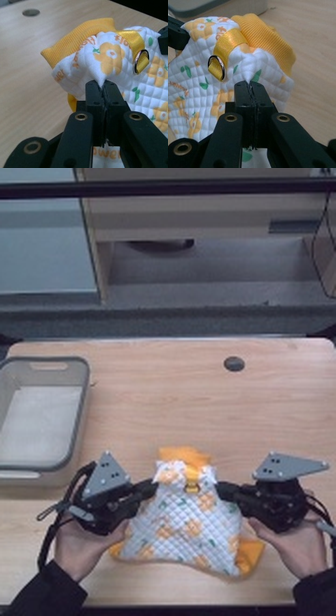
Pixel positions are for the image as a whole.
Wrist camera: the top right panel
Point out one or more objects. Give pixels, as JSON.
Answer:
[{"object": "metal ring", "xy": [215, 66]}]

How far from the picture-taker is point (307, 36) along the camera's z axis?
13.54 inches

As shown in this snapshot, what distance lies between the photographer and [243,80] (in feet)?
0.363

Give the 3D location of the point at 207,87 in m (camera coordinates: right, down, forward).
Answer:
(-0.046, 0.003, 0.153)

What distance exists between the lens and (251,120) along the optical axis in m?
0.081

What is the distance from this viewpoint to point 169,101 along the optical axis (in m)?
0.188

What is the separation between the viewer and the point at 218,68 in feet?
0.413

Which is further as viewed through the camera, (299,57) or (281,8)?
(281,8)

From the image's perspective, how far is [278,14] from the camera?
42.3cm

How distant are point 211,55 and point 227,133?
82 mm

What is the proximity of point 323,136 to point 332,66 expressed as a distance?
13.4 cm

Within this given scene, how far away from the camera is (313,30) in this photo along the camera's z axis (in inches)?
14.08

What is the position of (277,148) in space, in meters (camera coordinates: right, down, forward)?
(0.011, 0.029, 0.070)

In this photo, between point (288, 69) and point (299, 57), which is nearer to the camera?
point (288, 69)

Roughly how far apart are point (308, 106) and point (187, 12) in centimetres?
28.3

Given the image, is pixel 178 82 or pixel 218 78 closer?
pixel 218 78

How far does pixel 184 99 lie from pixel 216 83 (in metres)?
0.061

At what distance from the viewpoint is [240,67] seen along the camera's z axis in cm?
11.4
